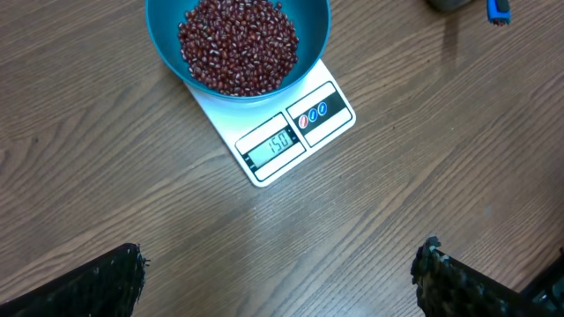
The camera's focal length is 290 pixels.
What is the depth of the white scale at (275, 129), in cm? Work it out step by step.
Actual size ≈ 15.1 cm
Edge pixels: (223, 139), (327, 69)
Size in pixels = sqrt((327 - 223)^2 + (139 - 69)^2) = 125 px
Depth = focal length * actual size / size in pixels = 290 * 15.1 / 125 = 35.0 cm
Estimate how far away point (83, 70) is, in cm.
33.2
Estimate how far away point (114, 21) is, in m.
0.34
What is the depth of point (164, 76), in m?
0.34
